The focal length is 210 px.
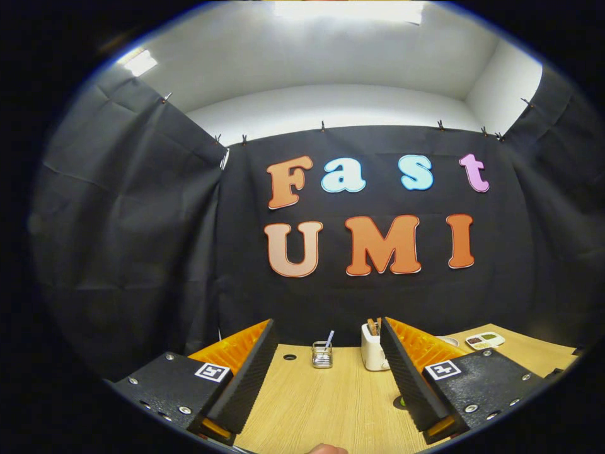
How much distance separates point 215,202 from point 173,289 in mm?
586

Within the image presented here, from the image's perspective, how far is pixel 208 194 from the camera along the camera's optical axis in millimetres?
1056

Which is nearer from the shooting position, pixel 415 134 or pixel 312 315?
pixel 312 315

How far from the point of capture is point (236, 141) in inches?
55.66

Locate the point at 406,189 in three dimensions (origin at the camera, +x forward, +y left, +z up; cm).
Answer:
(91.2, -50.4, 21.9)

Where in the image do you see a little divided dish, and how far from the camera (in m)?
(485, 340), 0.444 m

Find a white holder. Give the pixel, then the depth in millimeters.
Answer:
[372,354], 472 millimeters

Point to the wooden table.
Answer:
(324, 410)

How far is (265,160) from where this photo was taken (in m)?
1.188

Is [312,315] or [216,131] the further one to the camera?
[216,131]

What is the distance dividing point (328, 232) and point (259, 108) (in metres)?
1.530

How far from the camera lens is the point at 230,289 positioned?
0.937 m

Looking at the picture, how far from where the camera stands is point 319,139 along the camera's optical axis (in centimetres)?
116.4

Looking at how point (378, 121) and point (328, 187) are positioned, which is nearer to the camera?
point (328, 187)

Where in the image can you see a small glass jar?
(321,355)

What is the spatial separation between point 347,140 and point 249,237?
837 mm

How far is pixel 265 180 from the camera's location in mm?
1135

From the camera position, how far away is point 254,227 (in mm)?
1055

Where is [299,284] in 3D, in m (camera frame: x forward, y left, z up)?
(0.911, 0.017, -0.301)

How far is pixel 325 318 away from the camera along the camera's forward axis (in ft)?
2.745

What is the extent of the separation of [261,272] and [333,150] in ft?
2.788
